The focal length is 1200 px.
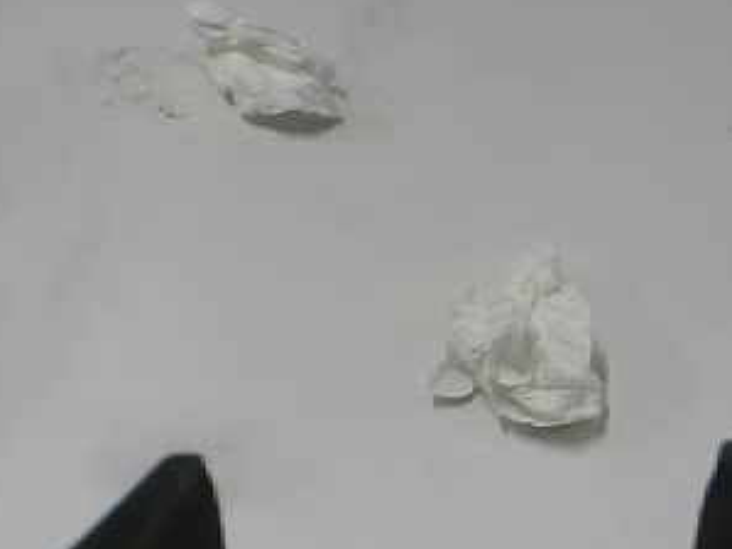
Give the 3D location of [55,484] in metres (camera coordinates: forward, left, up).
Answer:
(0.378, 0.094, -0.064)

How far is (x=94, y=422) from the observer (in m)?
0.391

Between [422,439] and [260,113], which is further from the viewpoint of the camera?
[260,113]

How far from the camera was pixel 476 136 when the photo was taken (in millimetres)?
458

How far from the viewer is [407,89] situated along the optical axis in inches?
18.77

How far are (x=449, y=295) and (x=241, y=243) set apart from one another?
7.8cm

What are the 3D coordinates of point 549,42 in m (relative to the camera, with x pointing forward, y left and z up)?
(0.487, -0.075, 0.094)

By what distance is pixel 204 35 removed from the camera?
18.88 inches

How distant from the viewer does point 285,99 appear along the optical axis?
0.461 m

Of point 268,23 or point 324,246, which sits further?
point 268,23

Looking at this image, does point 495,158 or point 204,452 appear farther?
point 495,158

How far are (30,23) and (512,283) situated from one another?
24.2 centimetres

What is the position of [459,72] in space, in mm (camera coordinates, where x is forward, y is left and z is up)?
(481, -37, 81)

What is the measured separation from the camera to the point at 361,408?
38.6cm

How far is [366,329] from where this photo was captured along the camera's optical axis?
1.329ft

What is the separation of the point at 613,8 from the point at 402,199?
0.135 m

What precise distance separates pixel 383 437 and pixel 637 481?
3.17 inches

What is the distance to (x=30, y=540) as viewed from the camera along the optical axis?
36.7 cm

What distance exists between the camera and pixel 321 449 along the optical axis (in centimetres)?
37.8

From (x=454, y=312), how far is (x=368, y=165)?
78 mm

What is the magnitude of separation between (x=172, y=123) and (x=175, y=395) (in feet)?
0.411
